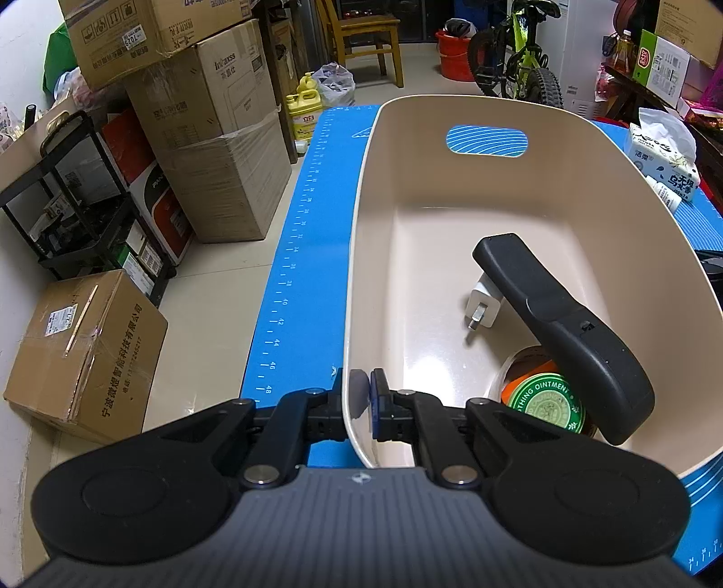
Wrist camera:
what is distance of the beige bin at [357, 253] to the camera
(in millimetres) 147
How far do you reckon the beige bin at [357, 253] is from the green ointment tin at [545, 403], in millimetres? 132
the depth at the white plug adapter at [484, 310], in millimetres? 223
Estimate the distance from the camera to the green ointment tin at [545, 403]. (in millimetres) 163
